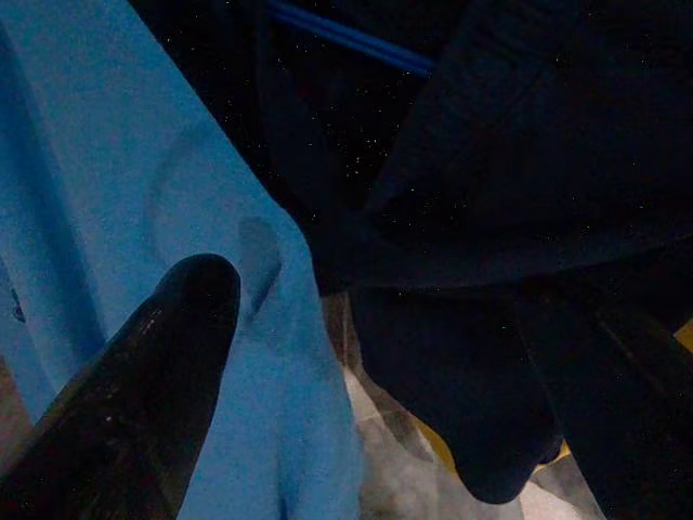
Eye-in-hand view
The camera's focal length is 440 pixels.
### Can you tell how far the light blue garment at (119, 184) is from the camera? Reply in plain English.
About 0.14 meters.

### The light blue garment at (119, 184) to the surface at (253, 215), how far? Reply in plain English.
The distance is about 0.05 meters.

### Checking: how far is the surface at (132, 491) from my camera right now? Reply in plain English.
The depth is 0.06 meters.

